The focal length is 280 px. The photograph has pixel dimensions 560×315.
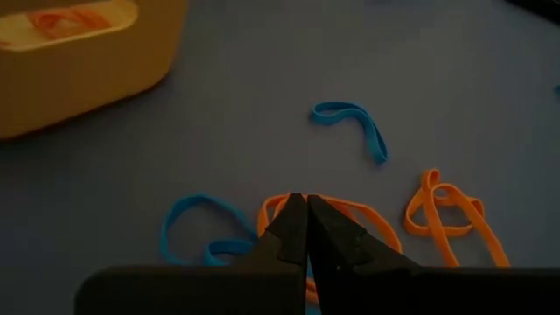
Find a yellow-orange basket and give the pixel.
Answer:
[80,61]

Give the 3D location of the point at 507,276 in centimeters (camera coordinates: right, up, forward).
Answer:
(2.8, -1.5, 3.5)

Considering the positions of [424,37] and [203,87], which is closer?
[203,87]

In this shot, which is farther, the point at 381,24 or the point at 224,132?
the point at 381,24

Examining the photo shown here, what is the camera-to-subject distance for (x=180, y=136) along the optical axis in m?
0.159

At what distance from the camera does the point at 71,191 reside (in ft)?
0.426

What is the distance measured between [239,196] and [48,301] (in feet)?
0.280

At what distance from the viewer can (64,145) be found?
5.53 inches

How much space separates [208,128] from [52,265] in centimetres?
9.5

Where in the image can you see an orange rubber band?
(374, 219)

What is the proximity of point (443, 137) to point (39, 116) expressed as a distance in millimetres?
245

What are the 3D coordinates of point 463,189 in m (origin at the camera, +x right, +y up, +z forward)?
(0.119, -0.019, 0.185)

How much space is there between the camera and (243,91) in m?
0.188

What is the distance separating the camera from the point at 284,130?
0.177m

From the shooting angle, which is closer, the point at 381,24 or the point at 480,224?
the point at 480,224

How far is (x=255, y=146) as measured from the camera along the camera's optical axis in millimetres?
166

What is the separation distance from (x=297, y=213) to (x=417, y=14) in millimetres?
314

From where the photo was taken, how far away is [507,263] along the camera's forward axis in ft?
0.498

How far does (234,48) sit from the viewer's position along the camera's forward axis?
0.208 metres
